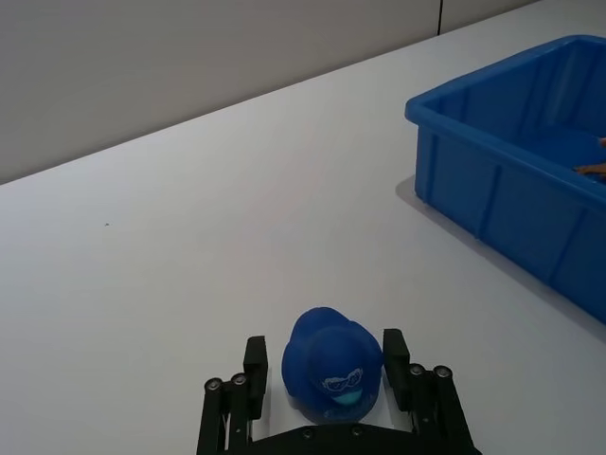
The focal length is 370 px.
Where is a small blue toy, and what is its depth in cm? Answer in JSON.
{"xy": [333, 364], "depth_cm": 14.4}
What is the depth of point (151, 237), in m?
0.273
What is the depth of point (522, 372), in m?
0.174
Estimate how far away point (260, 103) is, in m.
0.425
